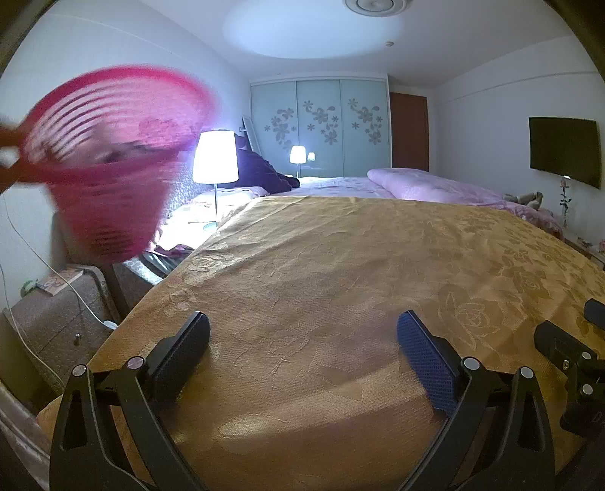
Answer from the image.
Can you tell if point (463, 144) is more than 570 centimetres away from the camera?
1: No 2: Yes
1: No

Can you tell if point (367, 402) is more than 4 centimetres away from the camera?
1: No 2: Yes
2: Yes

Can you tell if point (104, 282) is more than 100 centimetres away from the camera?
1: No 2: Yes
1: No

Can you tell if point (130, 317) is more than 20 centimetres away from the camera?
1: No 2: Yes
1: No

